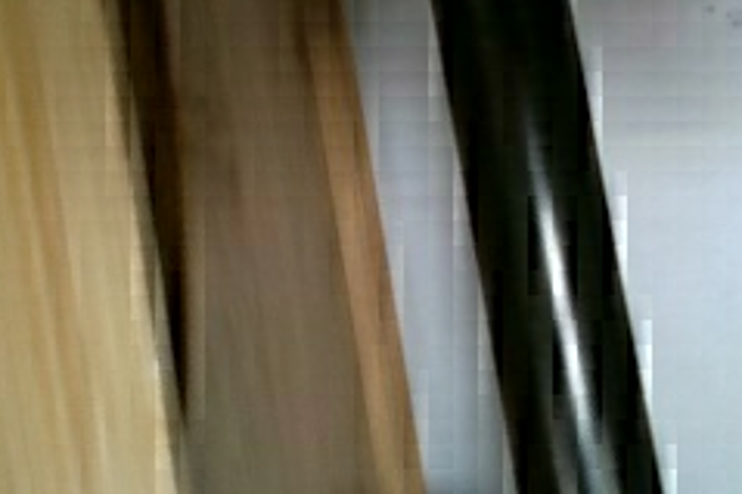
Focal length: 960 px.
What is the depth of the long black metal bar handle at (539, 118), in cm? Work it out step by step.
Real size ≈ 2.0 cm
Edge pixels: (457, 133), (589, 110)
Size in the image = √((589 − 457)² + (133 − 110)²) = 134 px
Depth = focal length × real size / size in the image = 960 × 2.0 / 134 = 14.3 cm
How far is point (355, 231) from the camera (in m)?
0.218
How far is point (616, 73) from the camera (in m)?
0.227
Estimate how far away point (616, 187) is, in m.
0.226
